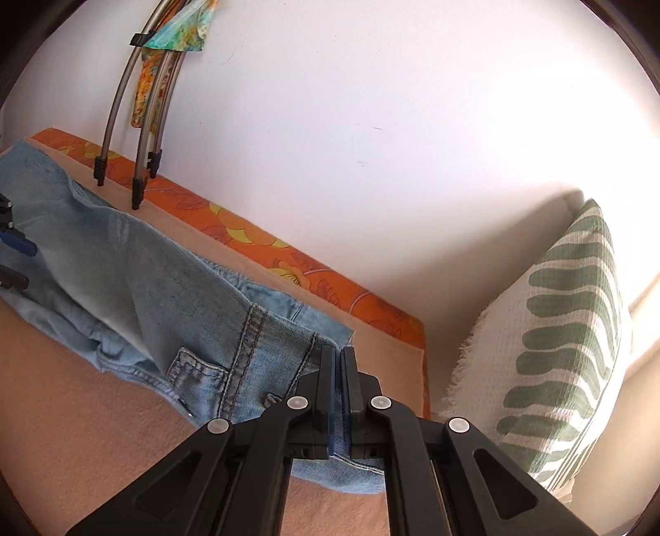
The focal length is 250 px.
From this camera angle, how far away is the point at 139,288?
5.14 inches

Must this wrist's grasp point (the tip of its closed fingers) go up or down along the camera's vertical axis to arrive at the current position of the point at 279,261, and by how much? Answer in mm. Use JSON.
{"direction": "up", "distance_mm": 71}

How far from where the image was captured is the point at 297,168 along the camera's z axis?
0.33 meters

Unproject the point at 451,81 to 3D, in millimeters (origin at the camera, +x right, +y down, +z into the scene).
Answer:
(145, -250, 212)

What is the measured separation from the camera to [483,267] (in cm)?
38.2

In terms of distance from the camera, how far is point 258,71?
0.765 ft

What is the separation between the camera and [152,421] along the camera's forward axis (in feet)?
0.51

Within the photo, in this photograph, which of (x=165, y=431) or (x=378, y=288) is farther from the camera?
(x=378, y=288)

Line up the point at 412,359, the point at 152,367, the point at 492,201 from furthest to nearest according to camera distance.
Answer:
the point at 412,359
the point at 492,201
the point at 152,367

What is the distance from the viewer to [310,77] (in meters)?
0.24

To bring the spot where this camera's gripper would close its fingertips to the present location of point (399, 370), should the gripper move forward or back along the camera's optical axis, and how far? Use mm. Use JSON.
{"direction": "forward", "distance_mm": 228}

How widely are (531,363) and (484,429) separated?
0.11 metres

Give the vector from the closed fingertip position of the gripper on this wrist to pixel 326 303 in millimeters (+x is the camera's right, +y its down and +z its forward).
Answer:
(-11, -8, 248)

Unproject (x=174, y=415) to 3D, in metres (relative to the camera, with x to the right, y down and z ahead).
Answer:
(-0.142, 0.117, 0.172)

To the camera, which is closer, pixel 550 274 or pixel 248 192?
pixel 550 274

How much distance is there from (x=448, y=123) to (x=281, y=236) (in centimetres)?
30.6

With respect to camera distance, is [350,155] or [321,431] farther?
[350,155]

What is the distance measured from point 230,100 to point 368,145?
0.670ft

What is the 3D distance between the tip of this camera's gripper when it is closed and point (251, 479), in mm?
88

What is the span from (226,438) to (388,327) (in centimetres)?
38.4

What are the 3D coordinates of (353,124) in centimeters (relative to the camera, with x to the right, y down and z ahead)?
(2.6, -20.3, 27.5)

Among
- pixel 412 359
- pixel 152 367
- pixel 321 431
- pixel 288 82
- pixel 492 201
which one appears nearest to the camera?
pixel 321 431

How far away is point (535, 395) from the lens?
9.01 inches

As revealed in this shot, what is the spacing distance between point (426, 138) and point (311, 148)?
15.2 cm

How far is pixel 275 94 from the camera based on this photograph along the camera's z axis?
25.6cm

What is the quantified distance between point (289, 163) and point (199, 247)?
6.62 inches

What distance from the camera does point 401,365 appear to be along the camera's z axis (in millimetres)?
367
